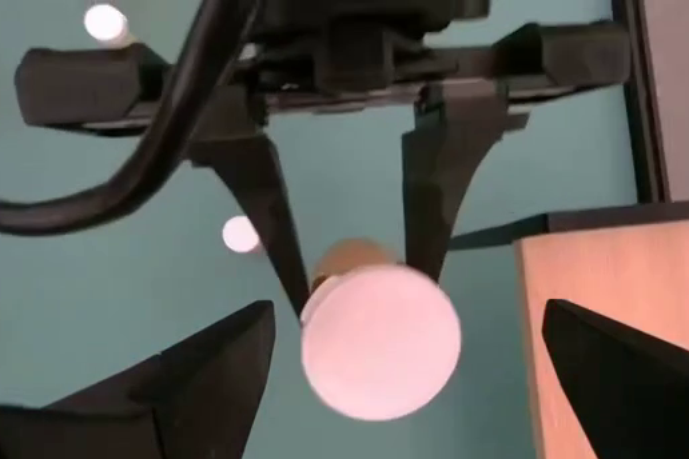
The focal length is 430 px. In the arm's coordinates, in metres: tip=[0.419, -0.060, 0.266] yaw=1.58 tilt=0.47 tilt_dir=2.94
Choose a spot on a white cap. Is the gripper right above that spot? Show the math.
White cap: pixel (381, 320)
Where the gripper would land: (401, 312)
Offset right in the picture: about -0.006 m
Offset up in the picture: about -0.002 m
Picture right, in the arm's axes = (cos(yaw), sin(yaw)) = (cos(1.58), sin(1.58)) = (-0.009, 1.000)
Picture up, in the arm's axes = (-sin(yaw), cos(yaw)) = (-1.000, -0.009)
Move = offset right * picture right + offset up * picture up = -0.006 * (-0.009, 1.000) + (-0.002) * (-1.000, -0.009) = (0.002, -0.006) m
New position = tip + move = (0.419, -0.060) + (0.002, -0.006) = (0.421, -0.066) m
Length of the move = sqrt(0.002^2 + (-0.006)^2) = 0.006 m
Lined up (within 0.02 m)? 0.006 < 0.02, so yes
